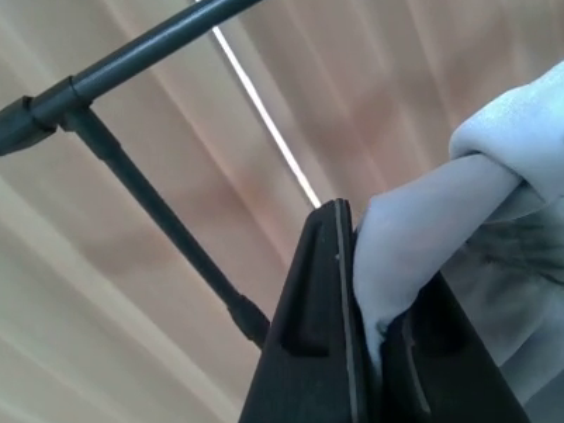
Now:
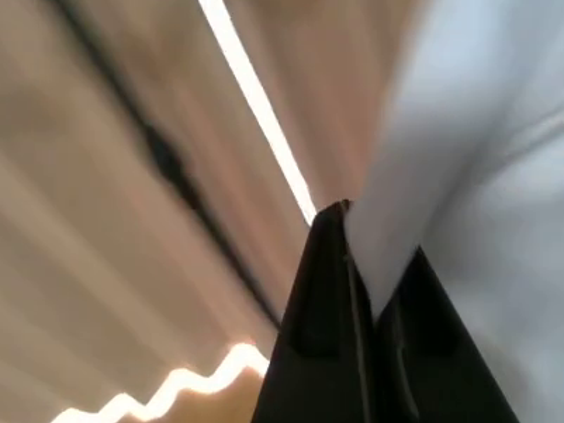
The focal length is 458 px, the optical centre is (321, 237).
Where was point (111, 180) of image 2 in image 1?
[203, 308]
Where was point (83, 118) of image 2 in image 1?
[181, 263]
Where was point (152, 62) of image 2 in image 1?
[237, 216]
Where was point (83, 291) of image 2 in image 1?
[178, 399]
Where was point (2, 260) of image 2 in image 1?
[113, 375]
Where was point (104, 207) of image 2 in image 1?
[197, 330]
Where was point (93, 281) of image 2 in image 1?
[187, 391]
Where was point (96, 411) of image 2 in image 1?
out of view
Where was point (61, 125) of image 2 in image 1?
[163, 269]
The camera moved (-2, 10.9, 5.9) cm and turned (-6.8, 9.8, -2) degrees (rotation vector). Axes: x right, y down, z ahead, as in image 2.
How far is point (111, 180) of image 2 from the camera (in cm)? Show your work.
In image 1: (203, 308)
Lens distortion: small
With the camera's turn undone = (203, 308) rotated by (6.8, -9.8, 2) degrees = (115, 250)
Shift in y = 250 - 180 = 70 px
Pixels from centre = 250 - 237 = 13 px
Depth = (focal length * move down - pixels from centre * move ahead) / shift = (458 * 10.9 - 13 * 5.9) / 70 = (4992.2 - 76.7) / 70 = 4915.5 / 70 = 70.2 cm
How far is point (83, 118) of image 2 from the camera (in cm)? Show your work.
In image 1: (181, 263)
Lens distortion: small
With the camera's turn undone = (181, 263) rotated by (6.8, -9.8, 2) degrees = (90, 202)
Shift in y = 202 - 118 = 84 px
Pixels from centre = 202 - 237 = -35 px
Depth = (focal length * move down - pixels from centre * move ahead) / shift = (458 * 10.9 - (-35) * 5.9) / 84 = (4992.2 - (-206.5)) / 84 = 5198.7 / 84 = 61.9 cm
